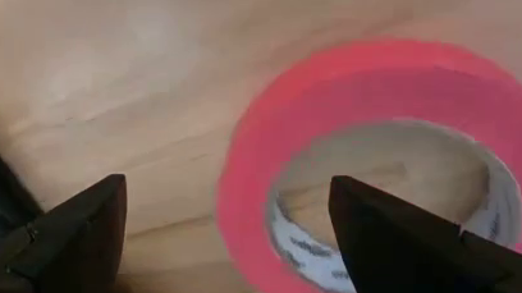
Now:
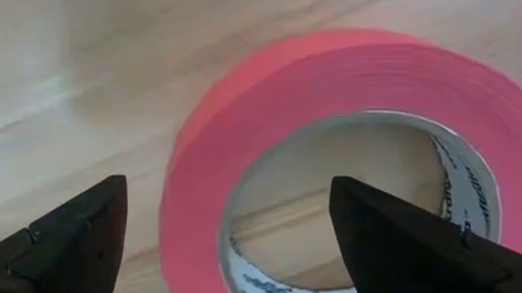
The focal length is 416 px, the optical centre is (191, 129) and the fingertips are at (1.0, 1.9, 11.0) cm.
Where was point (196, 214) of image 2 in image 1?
[245, 193]
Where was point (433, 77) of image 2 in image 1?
[452, 95]
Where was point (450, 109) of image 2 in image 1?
[470, 122]
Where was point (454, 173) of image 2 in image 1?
[490, 168]
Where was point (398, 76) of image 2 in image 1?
[419, 94]
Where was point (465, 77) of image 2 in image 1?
[484, 95]
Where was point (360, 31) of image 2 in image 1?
[395, 49]
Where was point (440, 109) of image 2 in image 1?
[460, 121]
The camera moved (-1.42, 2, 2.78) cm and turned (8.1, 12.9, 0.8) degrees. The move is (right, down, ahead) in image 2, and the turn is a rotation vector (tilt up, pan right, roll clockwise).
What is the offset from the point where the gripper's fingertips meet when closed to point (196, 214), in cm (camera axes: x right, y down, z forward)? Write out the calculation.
Same point in image 1: (245, 193)
Lens distortion: small
Without the rotation = (245, 193) rotated by (-8.1, -12.9, -0.8) degrees = (152, 255)
Parallax in x = 152 - 196 = -44 px
Pixels from centre = 152 - 191 = -39 px
Depth = (focal length · move right - pixels from centre · move ahead) / parallax = (416 · (-1.42) - (-39) · 2.78) / (-44) = (-590.72 - (-108.42)) / (-44) = -482.3 / (-44) = 11.0 cm
Right of the camera = (x - centre x) · depth / focal length = (196 - 191) · 11.0 / 416 = 0.1 cm
Down from the camera = (y - centre y) · depth / focal length = (214 - 129) · 11.0 / 416 = 2.2 cm
From the fingertips = (right, down, depth) - fingertips = (0.1, 2.2, 11.0) - (1.0, 1.9, 11.0) = (-0.9, 0.3, 0.0) cm
Would closing now pinch that exact spot? yes
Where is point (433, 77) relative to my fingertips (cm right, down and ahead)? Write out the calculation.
Same point in image 1: (452, 95)
Lens distortion: small
Without the rotation = (452, 95) rotated by (-8.1, -12.9, -0.8) degrees = (335, 152)
Parallax in x = 335 - 433 = -98 px
Pixels from centre = 335 - 191 = 144 px
Depth = (focal length · move right - pixels from centre · move ahead) / parallax = (416 · (-1.42) - 144 · 2.78) / (-98) = (-590.72 - 400.32) / (-98) = -991.04 / (-98) = 10.1 cm
Right of the camera = (x - centre x) · depth / focal length = (433 - 191) · 10.1 / 416 = 5.9 cm
Down from the camera = (y - centre y) · depth / focal length = (77 - 129) · 10.1 / 416 = -1.3 cm
From the fingertips = (right, down, depth) - fingertips = (5.9, -1.3, 10.1) - (1.0, 1.9, 11.0) = (4.9, -3.2, -0.9) cm
Would closing now pinch that exact spot? no
